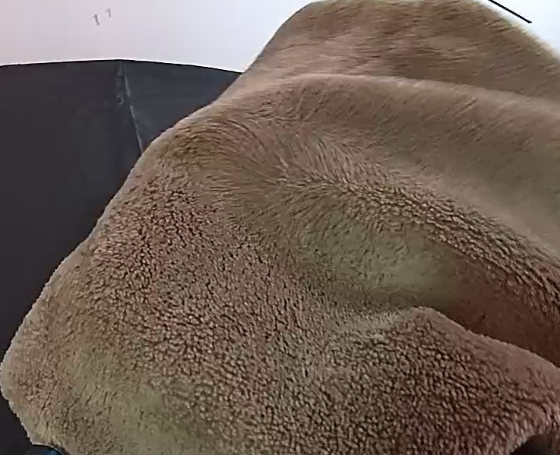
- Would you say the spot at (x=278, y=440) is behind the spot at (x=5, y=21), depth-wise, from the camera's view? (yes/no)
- no
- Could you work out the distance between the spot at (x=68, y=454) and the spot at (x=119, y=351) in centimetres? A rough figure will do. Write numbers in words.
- three centimetres
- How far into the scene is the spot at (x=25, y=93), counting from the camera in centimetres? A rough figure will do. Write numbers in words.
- forty-eight centimetres
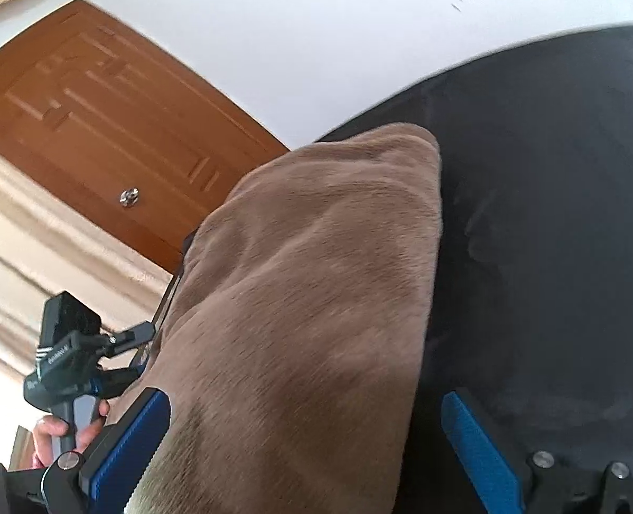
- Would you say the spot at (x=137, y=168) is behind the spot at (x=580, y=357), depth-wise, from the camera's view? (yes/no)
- yes
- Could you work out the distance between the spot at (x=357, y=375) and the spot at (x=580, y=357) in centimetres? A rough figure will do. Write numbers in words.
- nine centimetres
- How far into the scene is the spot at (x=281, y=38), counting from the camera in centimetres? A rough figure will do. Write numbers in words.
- one hundred twenty-seven centimetres
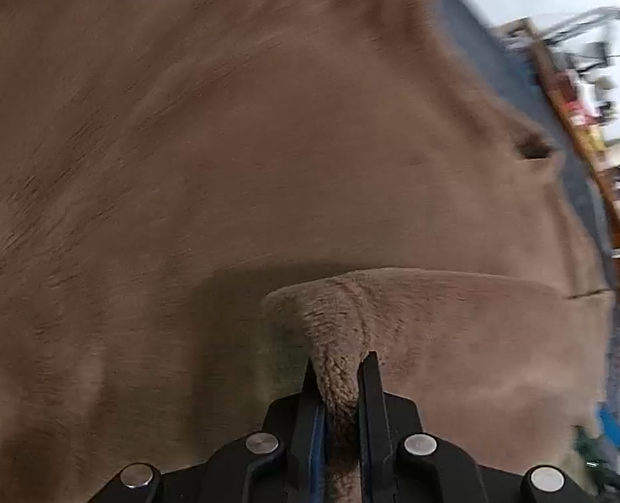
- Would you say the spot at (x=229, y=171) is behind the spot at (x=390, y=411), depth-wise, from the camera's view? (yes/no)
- yes
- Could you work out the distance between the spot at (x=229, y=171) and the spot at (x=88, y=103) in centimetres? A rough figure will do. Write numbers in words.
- seven centimetres
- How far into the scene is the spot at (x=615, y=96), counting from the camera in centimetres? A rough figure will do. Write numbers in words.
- one hundred seventy-three centimetres
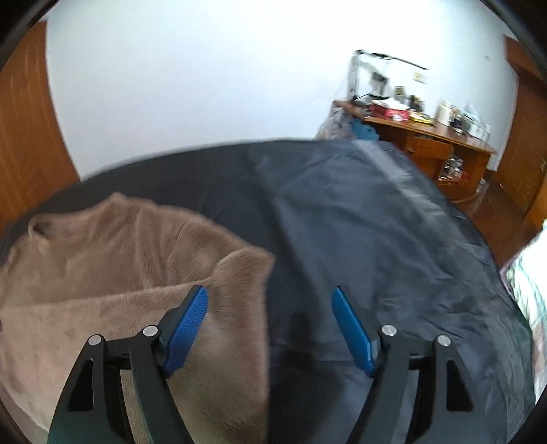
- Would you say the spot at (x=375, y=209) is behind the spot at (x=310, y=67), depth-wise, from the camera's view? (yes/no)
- no
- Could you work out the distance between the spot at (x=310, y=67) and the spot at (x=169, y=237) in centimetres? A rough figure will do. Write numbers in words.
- one hundred forty-nine centimetres
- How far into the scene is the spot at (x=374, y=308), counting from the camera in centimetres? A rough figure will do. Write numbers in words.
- fifteen centimetres
